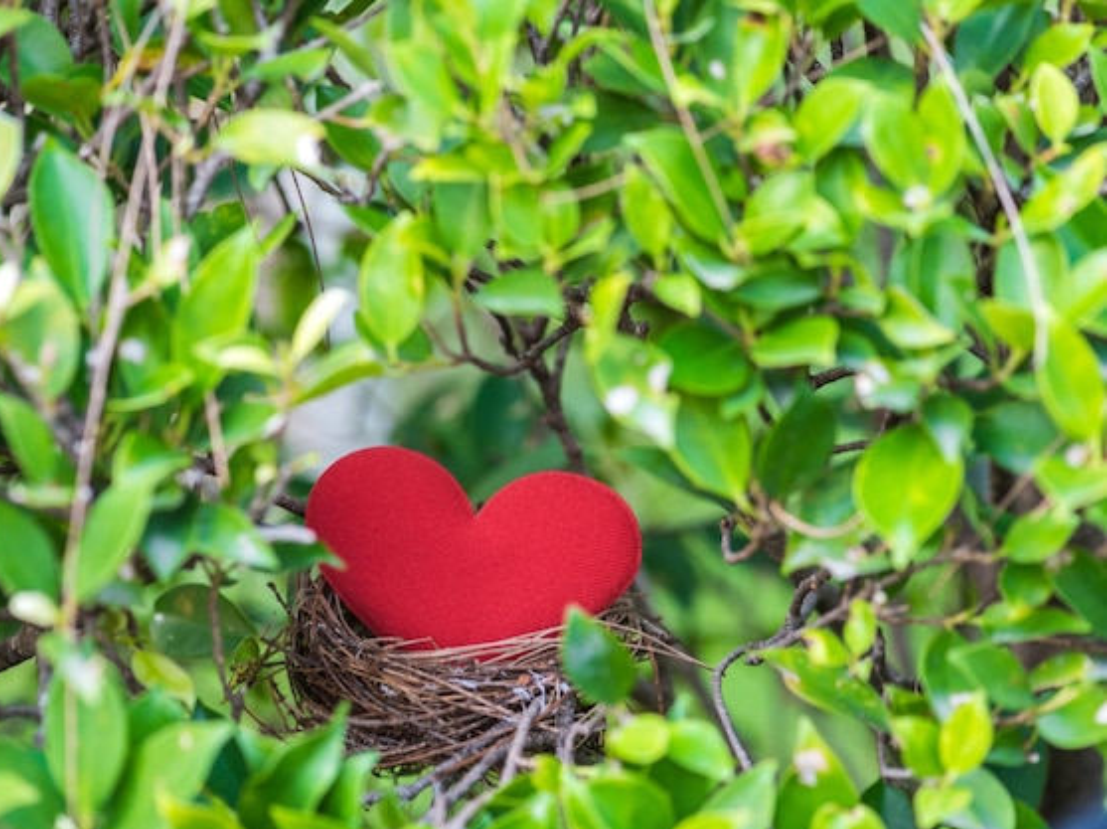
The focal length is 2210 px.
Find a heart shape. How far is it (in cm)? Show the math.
Location: (470, 547)
Opposite edges: (307, 523), (636, 563)
Apparent size = √((636 - 307)² + (563 - 523)²) = 331 px
Real size ≈ 9.7 cm
Depth = focal length × real size / apparent size = 2210 × 9.7 / 331 = 64.8 cm
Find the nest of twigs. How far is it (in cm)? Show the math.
Location: (442, 688)
Opposite edges: (275, 676), (692, 661)
Apparent size = √((692 - 275)² + (676 - 661)²) = 417 px
Real size ≈ 12.1 cm
Depth = focal length × real size / apparent size = 2210 × 12.1 / 417 = 64.1 cm
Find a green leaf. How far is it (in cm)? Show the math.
Location: (72, 221)
Opposite edges: (54, 142), (90, 305)
Apparent size = √((90 - 54)² + (305 - 142)²) = 167 px
Real size ≈ 3.9 cm
Depth = focal length × real size / apparent size = 2210 × 3.9 / 167 = 51.6 cm
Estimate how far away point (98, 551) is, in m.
0.480
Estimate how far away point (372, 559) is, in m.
0.644
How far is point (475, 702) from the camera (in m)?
0.629
